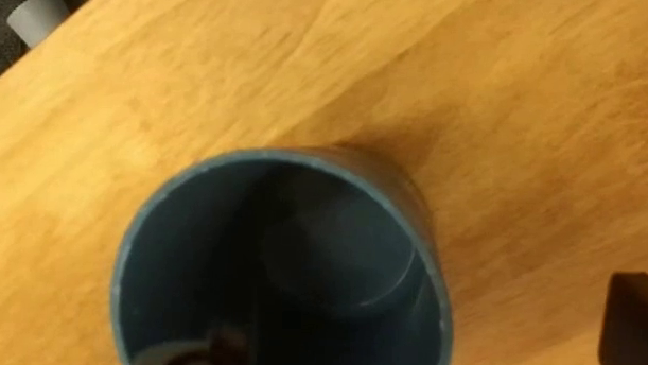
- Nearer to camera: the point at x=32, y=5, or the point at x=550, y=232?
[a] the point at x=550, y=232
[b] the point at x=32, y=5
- a
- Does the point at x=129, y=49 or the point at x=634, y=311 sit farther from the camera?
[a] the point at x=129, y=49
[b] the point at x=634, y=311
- a
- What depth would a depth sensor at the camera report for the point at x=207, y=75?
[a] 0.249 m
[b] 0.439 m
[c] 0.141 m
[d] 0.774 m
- a
